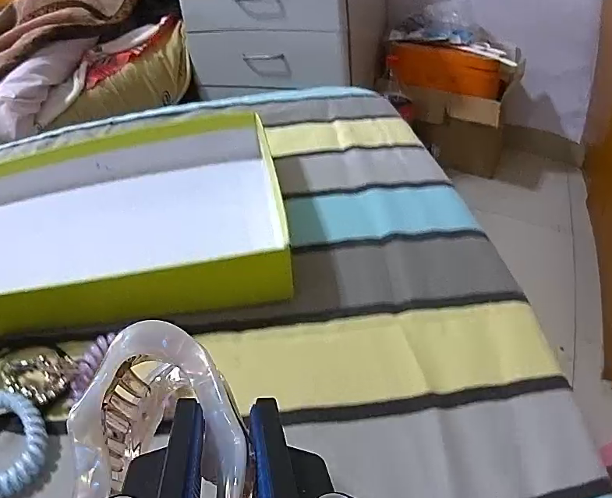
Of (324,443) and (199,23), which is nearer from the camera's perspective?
(324,443)

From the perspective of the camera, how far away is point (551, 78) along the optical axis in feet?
3.981

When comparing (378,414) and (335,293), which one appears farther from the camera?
(335,293)

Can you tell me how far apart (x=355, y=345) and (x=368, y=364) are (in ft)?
0.039

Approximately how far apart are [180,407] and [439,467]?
10.9 centimetres

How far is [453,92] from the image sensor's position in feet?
3.718

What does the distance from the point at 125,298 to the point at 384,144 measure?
22.2 cm

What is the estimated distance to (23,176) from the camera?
0.314m

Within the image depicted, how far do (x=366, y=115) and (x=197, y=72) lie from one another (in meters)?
0.831

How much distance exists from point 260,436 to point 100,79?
0.990 metres

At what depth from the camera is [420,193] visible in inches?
11.75

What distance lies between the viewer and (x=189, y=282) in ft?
0.705

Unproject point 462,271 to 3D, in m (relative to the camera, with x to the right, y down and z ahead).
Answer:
(0.083, 0.010, 0.243)

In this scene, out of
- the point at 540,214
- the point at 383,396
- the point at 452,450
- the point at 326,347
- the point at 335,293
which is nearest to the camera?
the point at 452,450

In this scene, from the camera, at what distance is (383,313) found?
8.78 inches

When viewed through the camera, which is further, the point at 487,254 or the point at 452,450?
the point at 487,254

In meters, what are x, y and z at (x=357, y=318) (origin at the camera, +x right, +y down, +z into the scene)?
(0.024, 0.032, 0.221)

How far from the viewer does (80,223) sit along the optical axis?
287 millimetres

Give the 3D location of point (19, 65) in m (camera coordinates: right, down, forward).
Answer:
(-0.535, -0.373, 0.763)

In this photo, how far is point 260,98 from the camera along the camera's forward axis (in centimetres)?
42.8

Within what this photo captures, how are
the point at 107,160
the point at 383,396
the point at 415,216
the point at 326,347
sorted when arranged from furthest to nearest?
the point at 107,160 > the point at 415,216 > the point at 326,347 > the point at 383,396

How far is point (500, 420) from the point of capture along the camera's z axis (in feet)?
0.579

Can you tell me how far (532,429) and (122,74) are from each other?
1.010 m
